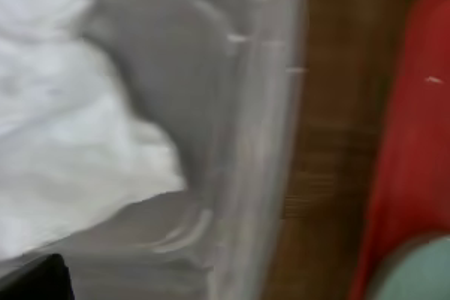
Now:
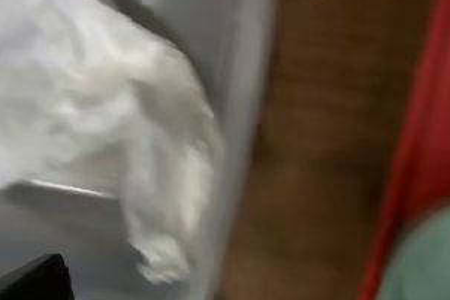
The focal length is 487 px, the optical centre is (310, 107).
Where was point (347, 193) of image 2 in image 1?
[329, 240]
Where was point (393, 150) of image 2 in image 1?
[366, 200]
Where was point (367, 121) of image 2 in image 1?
[343, 177]
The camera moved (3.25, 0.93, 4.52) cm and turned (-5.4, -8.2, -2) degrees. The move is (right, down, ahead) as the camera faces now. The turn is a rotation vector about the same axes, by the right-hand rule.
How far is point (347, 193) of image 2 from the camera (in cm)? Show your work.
In image 1: (329, 240)
Lens distortion: small
With the camera's turn undone = (329, 240) rotated by (5.4, 8.2, 2) degrees = (395, 195)
Shift in x = 395 - 347 = 48 px
Pixels from centre = 395 - 310 = 85 px
Depth = (focal length * move right - pixels from centre * move ahead) / shift = (487 * 3.25 - 85 * 4.52) / 48 = (1582.75 - 384.2) / 48 = 1198.55 / 48 = 25.0 cm
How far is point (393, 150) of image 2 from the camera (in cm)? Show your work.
In image 1: (366, 200)
Lens distortion: small
With the camera's turn undone = (366, 200) rotated by (5.4, 8.2, 2) degrees = (434, 158)
Shift in x = 434 - 393 = 41 px
Pixels from centre = 434 - 310 = 124 px
Depth = (focal length * move right - pixels from centre * move ahead) / shift = (487 * 3.25 - 124 * 4.52) / 41 = (1582.75 - 560.48) / 41 = 1022.27 / 41 = 24.9 cm
